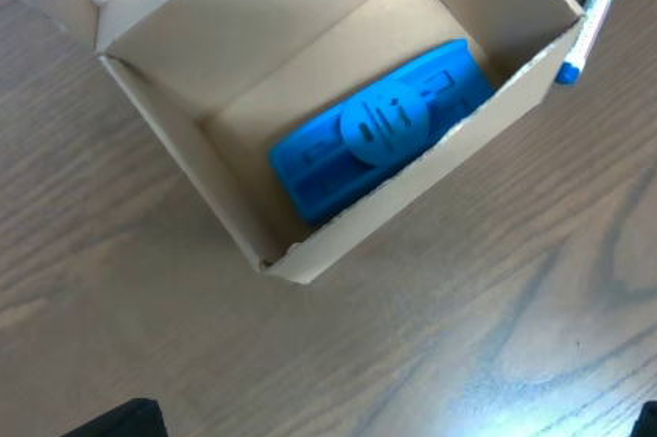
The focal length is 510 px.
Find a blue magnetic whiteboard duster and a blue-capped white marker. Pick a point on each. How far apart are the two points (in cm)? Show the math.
Blue magnetic whiteboard duster: at (374, 132), depth ~ 30.1 cm
Blue-capped white marker: at (601, 2), depth ~ 32.0 cm
Difference in the image plane ~ 16.9 cm
Depth difference = 32.0 - 30.1 = 1.9 cm
Straight-line distance = sqrt(difference in the image plane**2 + depth difference**2) = sqrt(16.9**2 + 1.9**2) = 17.0 cm
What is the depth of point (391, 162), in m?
0.300
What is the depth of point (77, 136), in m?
0.344
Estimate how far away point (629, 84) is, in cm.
32.7
